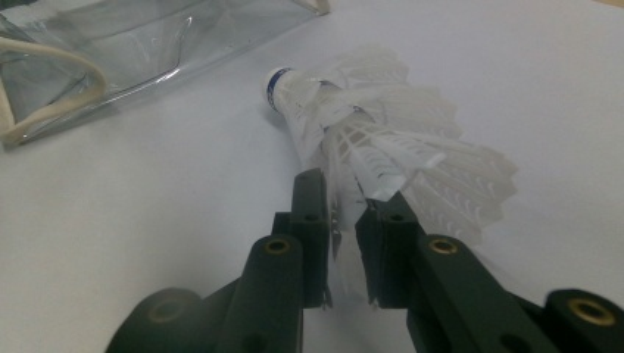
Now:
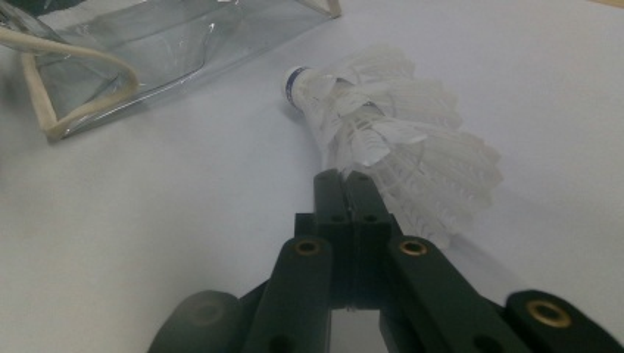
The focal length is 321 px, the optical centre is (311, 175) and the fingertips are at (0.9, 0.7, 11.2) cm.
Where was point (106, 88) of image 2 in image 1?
[72, 89]
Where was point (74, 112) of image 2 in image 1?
[33, 116]
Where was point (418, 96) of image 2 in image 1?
[411, 102]
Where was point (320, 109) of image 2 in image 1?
[302, 116]
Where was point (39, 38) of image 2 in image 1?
out of view
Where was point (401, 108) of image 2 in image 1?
[392, 115]
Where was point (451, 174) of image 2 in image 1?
[454, 184]
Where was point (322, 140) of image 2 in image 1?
[305, 150]
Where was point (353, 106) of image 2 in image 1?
[339, 113]
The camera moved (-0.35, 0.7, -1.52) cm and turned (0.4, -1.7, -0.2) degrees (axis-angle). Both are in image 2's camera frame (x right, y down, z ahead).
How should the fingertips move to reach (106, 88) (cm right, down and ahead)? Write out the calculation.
Same point in image 1: (72, 89)
Lens distortion: small
With the camera's turn undone = (72, 89) rotated by (-0.4, 1.7, 0.2) degrees = (87, 92)
Parallax in x = 87 - 106 = -19 px
Pixels from centre = 87 - 311 = -224 px
Depth = (focal length * move right - pixels from centre * move ahead) / parallax = (321 * (-0.35) - (-224) * (-1.52)) / (-19) = (-112.35 - 340.48) / (-19) = -452.83 / (-19) = 23.8 cm
Right of the camera ~ -15.4 cm
Down from the camera ~ -6.5 cm
From the fingertips = (right, down, depth) - fingertips = (-15.4, -6.5, 23.8) - (0.9, 0.7, 11.2) = (-16.3, -7.2, 12.6) cm
Would the fingertips close on that exact spot? no
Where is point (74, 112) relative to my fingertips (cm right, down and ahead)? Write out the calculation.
Same point in image 1: (33, 116)
Lens distortion: small
With the camera's turn undone = (33, 116) rotated by (-0.4, 1.7, 0.2) degrees = (50, 119)
Parallax in x = 50 - 74 = -24 px
Pixels from centre = 50 - 311 = -261 px
Depth = (focal length * move right - pixels from centre * move ahead) / parallax = (321 * (-0.35) - (-261) * (-1.52)) / (-24) = (-112.35 - 396.72) / (-24) = -509.07 / (-24) = 21.2 cm
Right of the camera ~ -15.9 cm
Down from the camera ~ -4.2 cm
From the fingertips = (right, down, depth) - fingertips = (-15.9, -4.2, 21.2) - (0.9, 0.7, 11.2) = (-16.8, -4.9, 10.0) cm
Would the fingertips close on that exact spot? no
